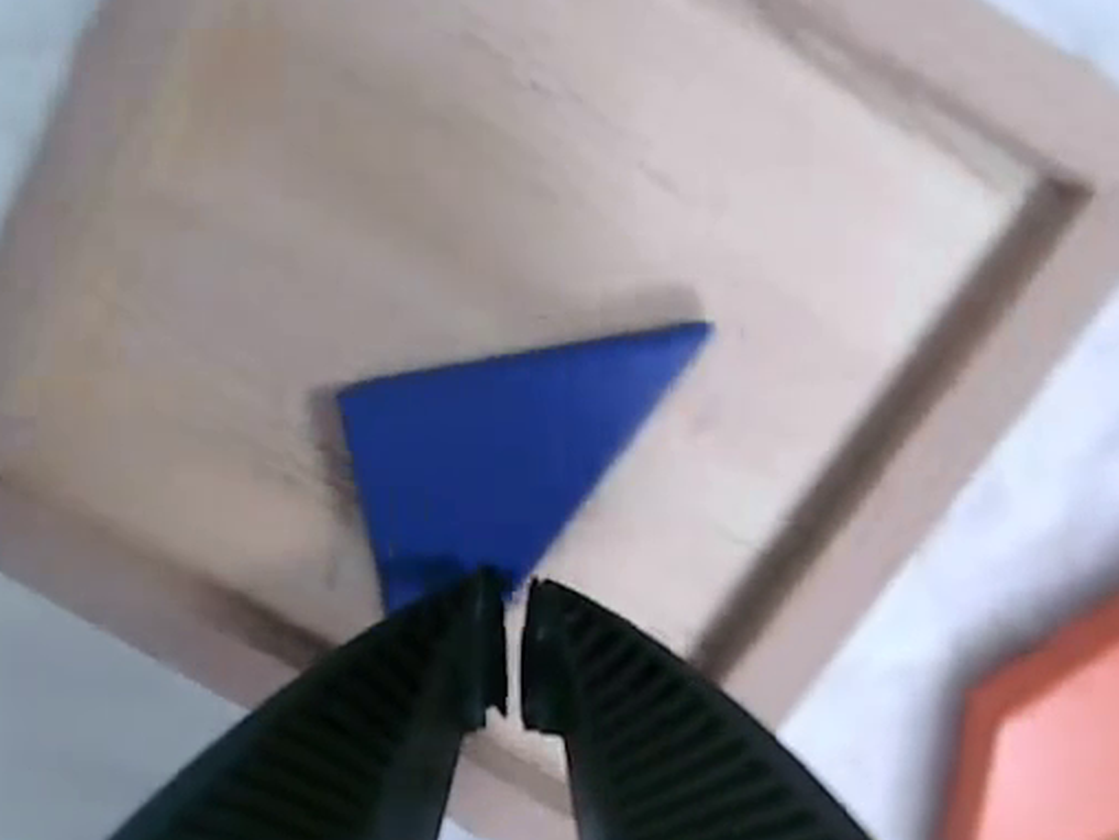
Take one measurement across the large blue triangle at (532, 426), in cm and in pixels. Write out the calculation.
True span ≈ 2.5 cm
Edges: (519, 352), (553, 540)
Apparent span = √((553 − 519)² + (540 − 352)²) = 191 px
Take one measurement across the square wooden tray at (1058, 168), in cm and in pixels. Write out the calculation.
True span ≈ 12.1 cm
Edges: (80, 52), (927, 529)
Apparent span = √((927 − 80)² + (529 − 52)²) = 972 px
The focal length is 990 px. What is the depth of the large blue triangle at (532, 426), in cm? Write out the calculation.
Distance from the camera = focal length × true span / apparent span = 990 × 2.5 / 191 = 13.0 cm
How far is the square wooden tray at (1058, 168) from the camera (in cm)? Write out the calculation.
Distance from the camera = focal length × true span / apparent span = 990 × 12.1 / 972 = 12.3 cm
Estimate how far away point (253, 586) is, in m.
0.136
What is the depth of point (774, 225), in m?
0.120
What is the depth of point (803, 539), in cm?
13.1
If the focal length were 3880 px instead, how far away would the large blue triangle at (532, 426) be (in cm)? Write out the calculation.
Distance from the camera = focal length × true span / apparent span = 3880 × 2.5 / 191 = 50.8 cm
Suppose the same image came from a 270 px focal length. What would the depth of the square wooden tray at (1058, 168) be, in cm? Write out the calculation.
Distance from the camera = focal length × true span / apparent span = 270 × 12.1 / 972 = 3.4 cm
